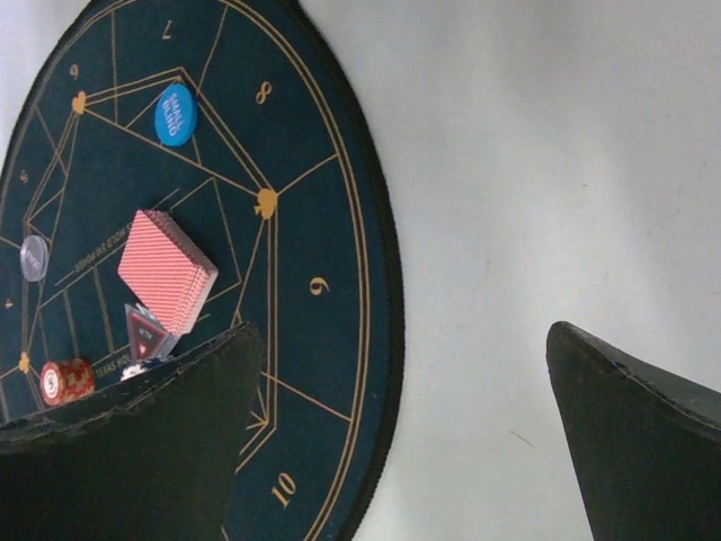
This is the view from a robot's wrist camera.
Of the pair the spot at pixel [317, 206] and the spot at pixel [231, 356], the one farther out is the spot at pixel [317, 206].
Taking depth into account, the spot at pixel [656, 258] and the spot at pixel [317, 206] are 20.2 cm apart.
The Euclidean distance from the spot at pixel [231, 356] to the spot at pixel [367, 120] measures 21.7 cm.
Ranking the spot at pixel [537, 186] and the spot at pixel [656, 258] by depth, the farther comes out as the spot at pixel [537, 186].
